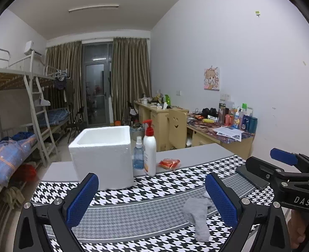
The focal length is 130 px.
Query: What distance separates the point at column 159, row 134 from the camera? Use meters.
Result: around 2.020m
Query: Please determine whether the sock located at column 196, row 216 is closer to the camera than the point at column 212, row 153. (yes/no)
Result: yes
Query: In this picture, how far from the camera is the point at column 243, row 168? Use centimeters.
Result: around 43.8cm
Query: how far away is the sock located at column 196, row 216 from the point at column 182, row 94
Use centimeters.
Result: around 220.4cm
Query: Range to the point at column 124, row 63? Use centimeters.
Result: around 345.7cm
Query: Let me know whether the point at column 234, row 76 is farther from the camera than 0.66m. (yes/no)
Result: yes
